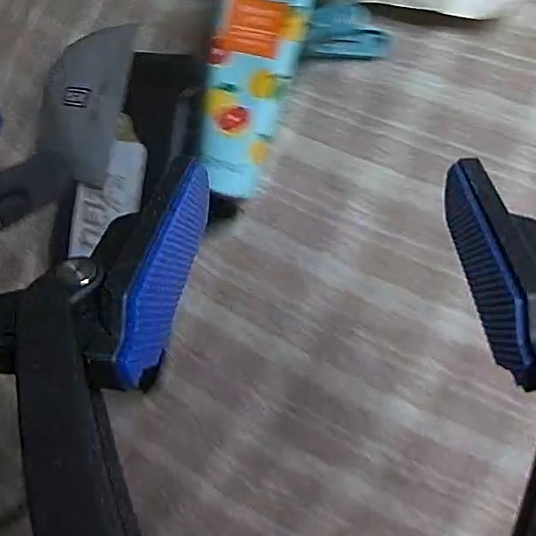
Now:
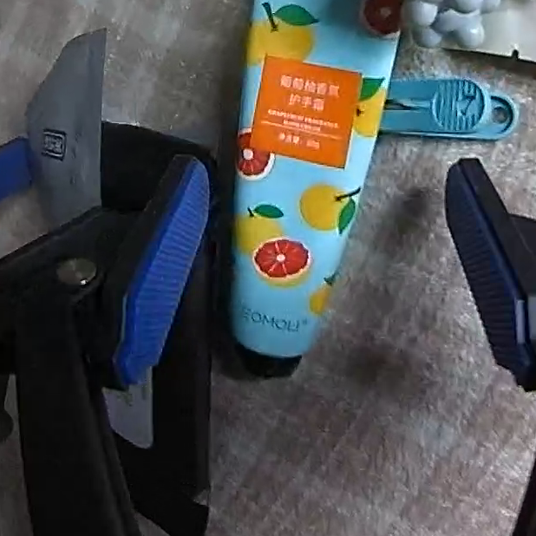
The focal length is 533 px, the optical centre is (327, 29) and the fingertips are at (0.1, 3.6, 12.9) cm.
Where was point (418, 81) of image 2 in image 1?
[328, 13]
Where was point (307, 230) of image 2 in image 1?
[251, 98]
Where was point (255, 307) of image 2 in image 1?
[213, 153]
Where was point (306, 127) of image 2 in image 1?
[255, 34]
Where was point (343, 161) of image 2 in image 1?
[277, 55]
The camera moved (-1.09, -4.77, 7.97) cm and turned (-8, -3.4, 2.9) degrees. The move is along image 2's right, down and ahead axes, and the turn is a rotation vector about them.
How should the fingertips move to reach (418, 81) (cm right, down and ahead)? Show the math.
Match in image 1: (328, 13)
Lens distortion: small
Corrected for the turn = (328, 13) rotated by (8, 3.4, -2.9) degrees = (357, -63)
Parallax in y = -63 - 81 = -144 px
Pixels from centre = -63 - 29 = -92 px
Depth = (focal length × move down - pixels from centre × move ahead) / parallax = (533 × (-4.77) - (-92) × 7.97) / (-144) = (-2542.41 - (-733.24)) / (-144) = -1809.17 / (-144) = 12.6 cm
Right of the camera = (x - centre x) × depth / focal length = (418 - 327) × 12.6 / 533 = 2.2 cm
Down from the camera = (y - centre y) × depth / focal length = (81 - 29) × 12.6 / 533 = 1.2 cm
From the fingertips = (right, down, depth) - fingertips = (2.2, 1.2, 12.6) - (0.1, 3.6, 12.9) = (2.1, -2.4, -0.3) cm
Would the fingertips close on that exact spot? no
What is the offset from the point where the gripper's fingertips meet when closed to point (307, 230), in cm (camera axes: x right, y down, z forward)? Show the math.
Match in image 1: (251, 98)
Lens distortion: small
Corrected for the turn = (251, 98) rotated by (8, 3.4, -2.9) degrees = (285, 26)
Parallax in y = 26 - 230 = -204 px
Pixels from centre = 26 - 29 = -3 px
Depth = (focal length × move down - pixels from centre × move ahead) / parallax = (533 × (-4.77) - (-3) × 7.97) / (-204) = (-2542.41 - (-23.91)) / (-204) = -2518.5 / (-204) = 12.3 cm
Right of the camera ≈ -0.5 cm
Down from the camera ≈ 4.9 cm
From the fingertips = (right, down, depth) - fingertips = (-0.5, 4.9, 12.3) - (0.1, 3.6, 12.9) = (-0.6, 1.3, -0.6) cm
Would the fingertips close on that exact spot? maybe
